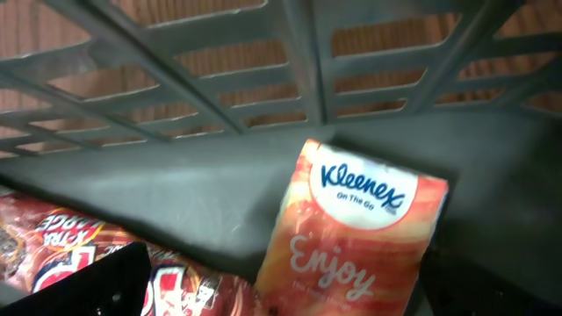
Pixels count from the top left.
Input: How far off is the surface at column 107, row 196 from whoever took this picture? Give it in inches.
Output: 5.8 inches
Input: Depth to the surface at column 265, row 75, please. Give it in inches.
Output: 3.0 inches
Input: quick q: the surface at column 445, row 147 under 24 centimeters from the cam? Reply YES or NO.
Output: YES
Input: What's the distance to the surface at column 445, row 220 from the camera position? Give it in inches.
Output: 4.6 inches
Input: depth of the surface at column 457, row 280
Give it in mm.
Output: 75 millimeters
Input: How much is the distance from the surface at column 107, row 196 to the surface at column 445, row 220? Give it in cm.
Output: 16.2 centimeters
